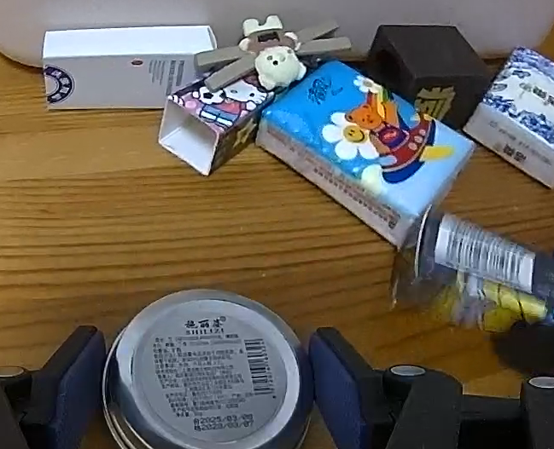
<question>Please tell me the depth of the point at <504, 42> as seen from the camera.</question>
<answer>Roughly 11.1 inches from the viewpoint.</answer>
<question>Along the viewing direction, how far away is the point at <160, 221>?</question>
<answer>The depth is 8.0 inches.</answer>
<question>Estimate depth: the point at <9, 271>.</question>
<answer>Approximately 7.1 inches.</answer>
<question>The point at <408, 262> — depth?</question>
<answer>I'd say 7.7 inches.</answer>
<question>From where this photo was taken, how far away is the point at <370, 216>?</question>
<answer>8.4 inches, roughly.</answer>
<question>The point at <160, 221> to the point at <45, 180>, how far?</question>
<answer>Best guess: 1.7 inches.</answer>
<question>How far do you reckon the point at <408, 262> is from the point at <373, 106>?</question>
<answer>About 2.4 inches.</answer>
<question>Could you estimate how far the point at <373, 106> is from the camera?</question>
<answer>I'd estimate 8.9 inches.</answer>
